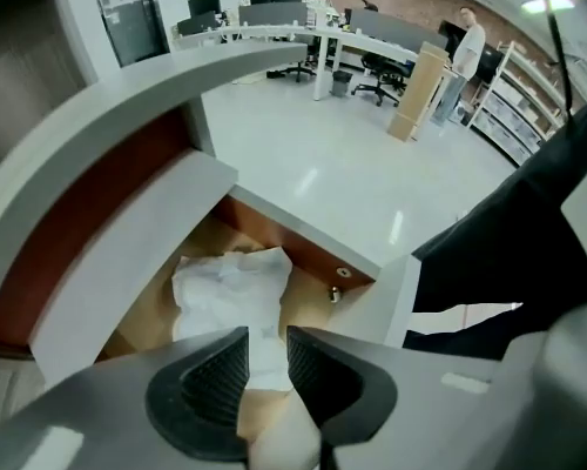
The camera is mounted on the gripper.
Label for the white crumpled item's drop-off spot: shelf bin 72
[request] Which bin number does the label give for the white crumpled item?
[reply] Bin 72
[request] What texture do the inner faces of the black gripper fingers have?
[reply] Ridged, with parallel grooves
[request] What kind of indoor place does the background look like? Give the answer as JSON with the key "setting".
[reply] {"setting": "office or lab"}
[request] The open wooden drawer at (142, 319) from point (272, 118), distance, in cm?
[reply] 167.6
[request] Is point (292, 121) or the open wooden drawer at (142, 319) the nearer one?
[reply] open wooden drawer at (142, 319)
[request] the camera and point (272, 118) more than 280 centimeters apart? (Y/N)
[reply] N.
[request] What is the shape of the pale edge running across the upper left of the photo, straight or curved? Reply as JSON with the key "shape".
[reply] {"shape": "curved"}
